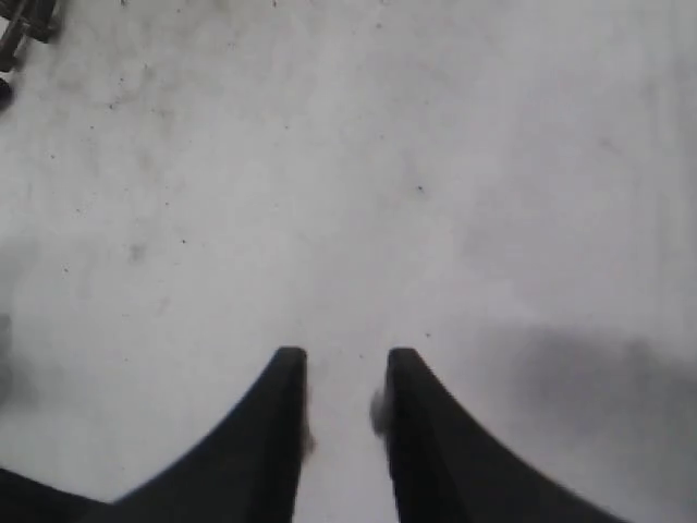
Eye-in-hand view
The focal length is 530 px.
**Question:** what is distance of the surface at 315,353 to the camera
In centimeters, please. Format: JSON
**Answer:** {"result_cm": 20.0}

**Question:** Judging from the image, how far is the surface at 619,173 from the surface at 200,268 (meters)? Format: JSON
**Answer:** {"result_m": 0.169}

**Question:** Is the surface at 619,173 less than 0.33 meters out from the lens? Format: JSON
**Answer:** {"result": true}

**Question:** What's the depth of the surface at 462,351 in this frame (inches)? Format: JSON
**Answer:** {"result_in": 6.6}

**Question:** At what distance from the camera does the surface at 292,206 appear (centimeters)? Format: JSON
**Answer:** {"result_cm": 21.1}

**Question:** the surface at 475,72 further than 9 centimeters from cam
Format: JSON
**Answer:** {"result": true}

